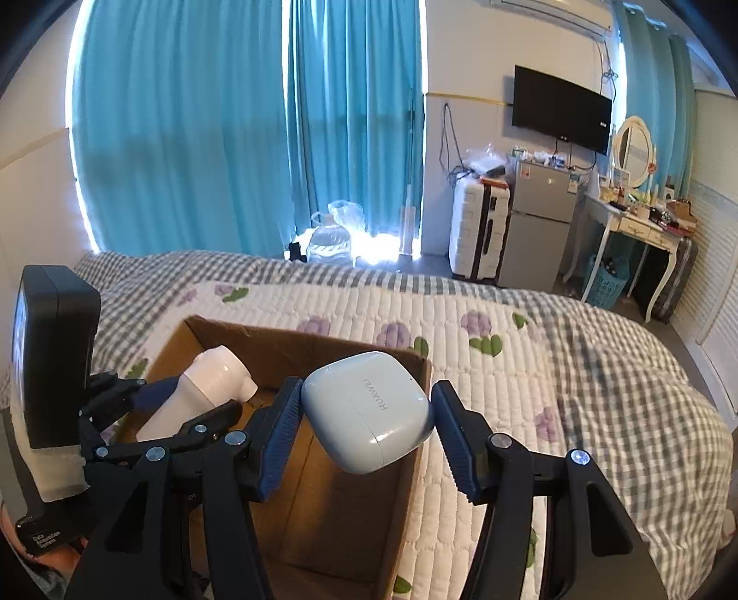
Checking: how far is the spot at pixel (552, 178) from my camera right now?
47.1 in

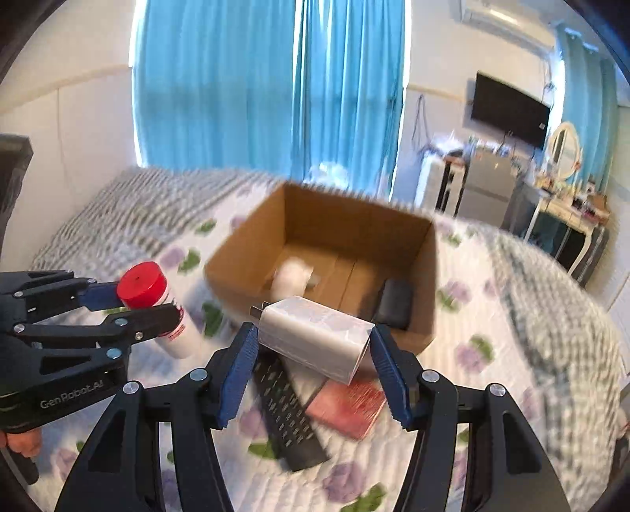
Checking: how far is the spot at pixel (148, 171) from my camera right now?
26.7 in

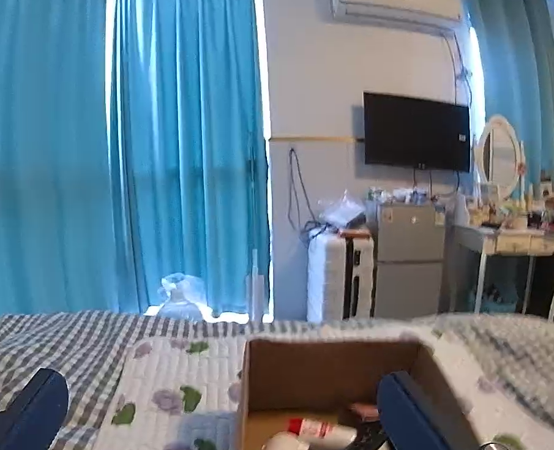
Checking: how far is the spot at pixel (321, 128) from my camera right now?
86.2 in

